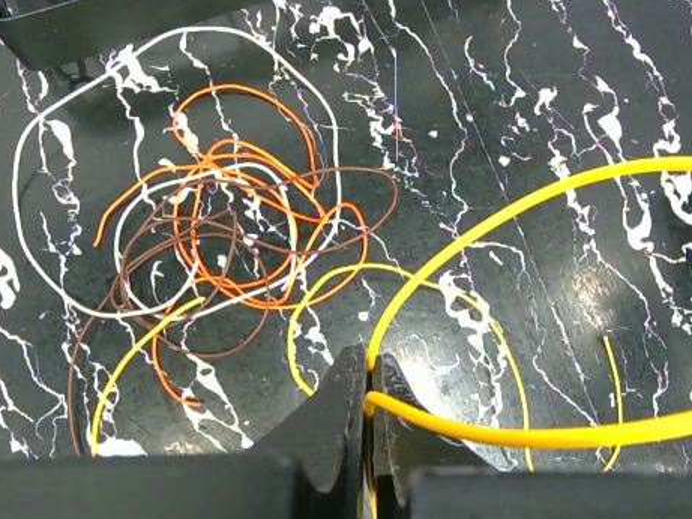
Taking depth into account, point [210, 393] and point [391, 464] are 0.276 m apart.
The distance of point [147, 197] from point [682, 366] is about 0.349 m.
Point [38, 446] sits 0.329 m from the camera.
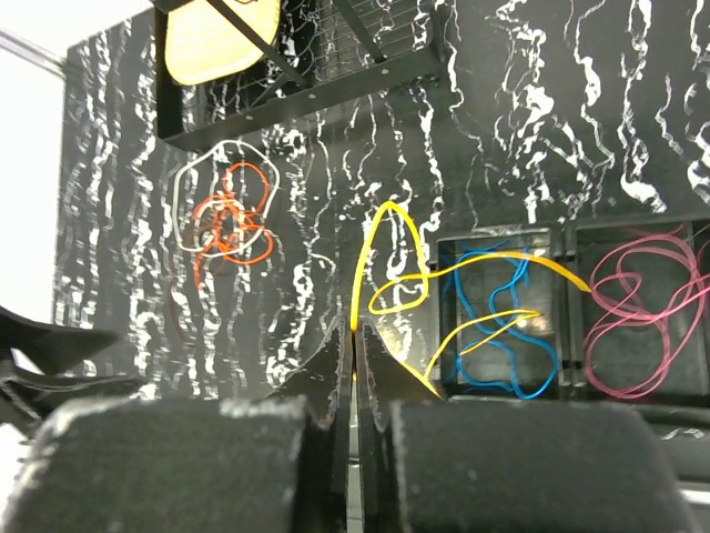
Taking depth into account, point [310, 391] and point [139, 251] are 0.710 m apart.
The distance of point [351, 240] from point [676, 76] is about 0.376 m.
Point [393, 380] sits 0.092 m from the camera.
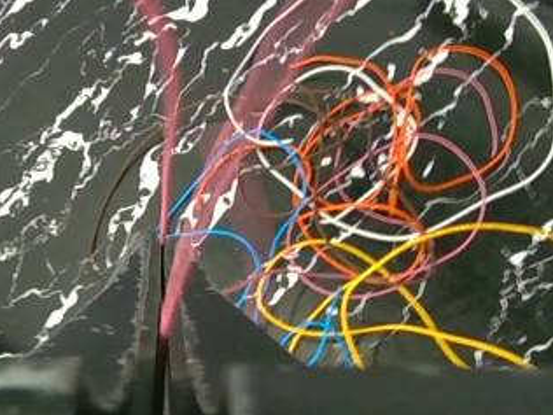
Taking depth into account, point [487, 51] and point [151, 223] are 0.229 m apart.
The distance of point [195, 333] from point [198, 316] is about 0.010 m.
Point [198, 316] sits 0.099 m from the camera.
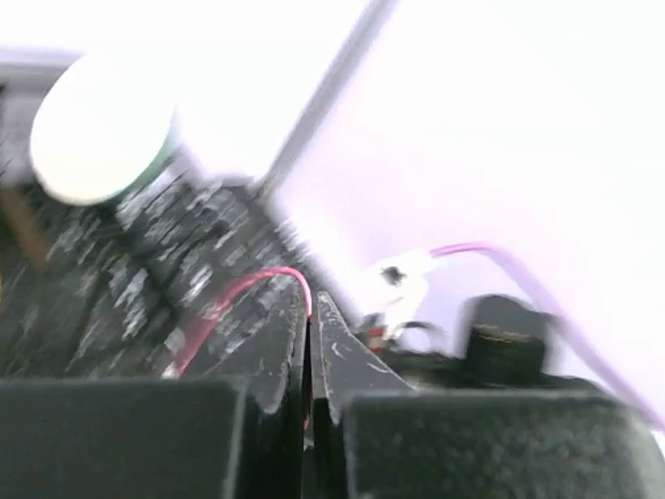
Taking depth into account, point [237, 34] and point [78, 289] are 0.435 m apart.
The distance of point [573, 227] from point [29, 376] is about 0.740 m.
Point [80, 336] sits 0.659 m from the camera.
